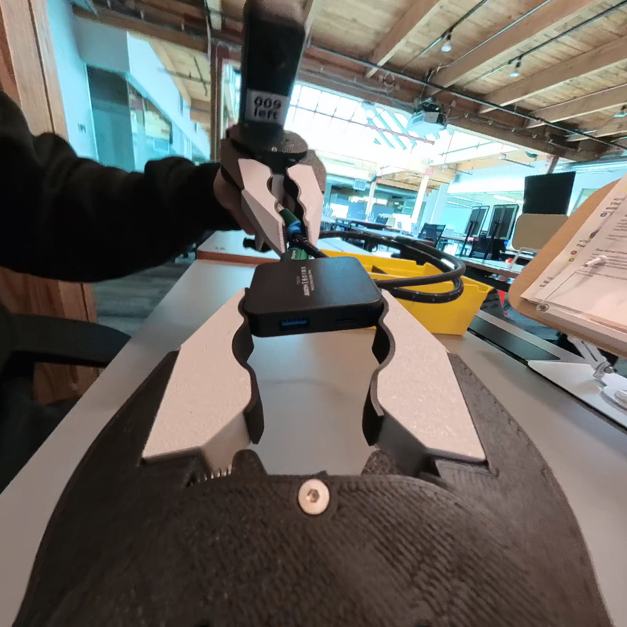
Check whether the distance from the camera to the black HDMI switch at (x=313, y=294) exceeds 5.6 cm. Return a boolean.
true

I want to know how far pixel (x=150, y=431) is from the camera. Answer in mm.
It's about 64 mm away.

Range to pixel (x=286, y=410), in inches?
Roughly 9.9 in from the viewpoint.

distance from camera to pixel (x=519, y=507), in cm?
Pixel (x=519, y=507) sits about 5.2 cm away.

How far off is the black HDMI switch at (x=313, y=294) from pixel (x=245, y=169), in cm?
About 15.7 cm apart.

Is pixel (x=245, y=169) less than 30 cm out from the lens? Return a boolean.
true

